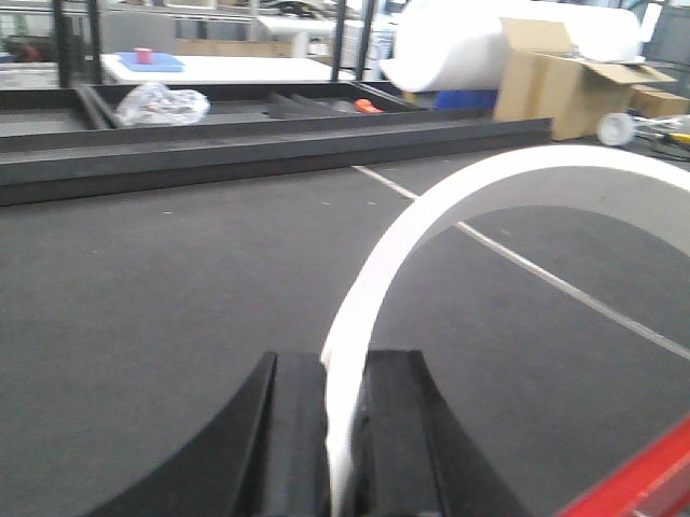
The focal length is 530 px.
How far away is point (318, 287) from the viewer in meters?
0.803

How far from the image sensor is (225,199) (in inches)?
41.49

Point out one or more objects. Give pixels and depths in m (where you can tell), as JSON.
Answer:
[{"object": "cardboard box", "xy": [561, 86], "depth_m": 1.541}, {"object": "plastic bag", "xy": [162, 105], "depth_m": 1.654}, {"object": "white roll", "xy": [485, 42]}, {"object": "dark grey table mat", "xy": [162, 280], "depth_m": 0.776}, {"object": "dark raised rail", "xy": [270, 145], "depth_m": 1.163}, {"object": "white PVC pipe", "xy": [508, 172], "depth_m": 0.167}]

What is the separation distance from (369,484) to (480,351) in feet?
2.172

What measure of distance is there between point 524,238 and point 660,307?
10.09 inches

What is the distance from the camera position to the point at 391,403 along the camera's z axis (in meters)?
0.099

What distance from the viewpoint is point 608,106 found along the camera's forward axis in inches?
66.09

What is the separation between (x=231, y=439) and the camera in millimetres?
88

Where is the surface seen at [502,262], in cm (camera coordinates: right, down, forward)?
(30.0, 4.7, 94.0)

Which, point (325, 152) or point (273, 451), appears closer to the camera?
point (273, 451)

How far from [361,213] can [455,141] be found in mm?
573

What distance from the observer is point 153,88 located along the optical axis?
1667mm

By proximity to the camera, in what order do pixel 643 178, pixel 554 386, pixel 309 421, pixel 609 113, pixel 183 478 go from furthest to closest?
pixel 609 113 → pixel 554 386 → pixel 643 178 → pixel 309 421 → pixel 183 478

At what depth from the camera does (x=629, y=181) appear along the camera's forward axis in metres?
0.179

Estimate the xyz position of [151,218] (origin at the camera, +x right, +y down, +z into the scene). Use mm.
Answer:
(-318, -31, 947)

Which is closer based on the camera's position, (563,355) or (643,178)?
(643,178)

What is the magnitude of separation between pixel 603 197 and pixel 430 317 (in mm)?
593

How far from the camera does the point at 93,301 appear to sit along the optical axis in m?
0.719
